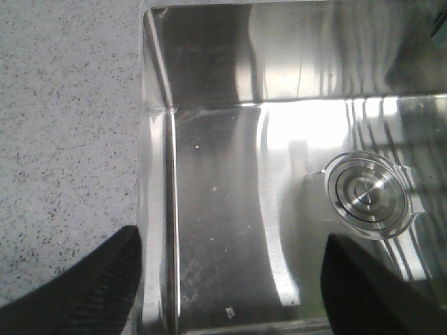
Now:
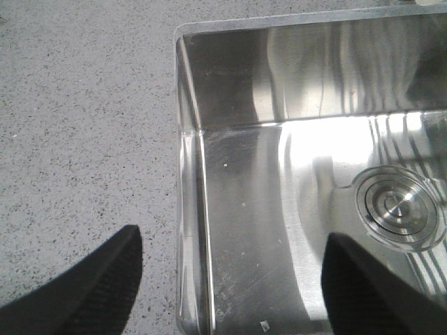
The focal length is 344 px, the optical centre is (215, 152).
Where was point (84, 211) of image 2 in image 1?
[33, 212]
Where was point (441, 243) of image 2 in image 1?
[407, 230]
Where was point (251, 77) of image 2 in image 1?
[228, 55]
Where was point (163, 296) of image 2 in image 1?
hidden
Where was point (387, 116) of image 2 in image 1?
[364, 100]
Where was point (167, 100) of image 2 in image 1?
[130, 85]
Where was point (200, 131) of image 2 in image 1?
[171, 109]
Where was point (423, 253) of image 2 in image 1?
[389, 240]
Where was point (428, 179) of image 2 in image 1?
[399, 166]
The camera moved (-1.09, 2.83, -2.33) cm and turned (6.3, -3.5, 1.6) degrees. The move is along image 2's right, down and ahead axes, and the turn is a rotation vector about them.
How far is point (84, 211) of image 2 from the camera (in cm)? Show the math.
In image 1: (33, 212)
Lens distortion: small
Corrected for the turn = (33, 212) rotated by (-6.3, 3.5, -1.6) degrees = (57, 254)
Shift in y = 254 - 211 = 43 px
Pixels from centre = 254 - 152 = 102 px
Depth = (focal length · move down - pixels from centre · move ahead) / shift = (344 · 2.83 - 102 · (-2.33)) / 43 = (973.52 - (-237.66)) / 43 = 1211.18 / 43 = 28.2 cm
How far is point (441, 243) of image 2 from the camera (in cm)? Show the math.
In image 1: (407, 230)
Lens distortion: small
Corrected for the turn = (407, 230) rotated by (-6.3, 3.5, -1.6) degrees = (445, 269)
Shift in y = 269 - 243 = 26 px
Pixels from centre = 269 - 152 = 117 px
Depth = (focal length · move down - pixels from centre · move ahead) / shift = (344 · 2.83 - 117 · (-2.33)) / 26 = (973.52 - (-272.61)) / 26 = 1246.13 / 26 = 47.9 cm
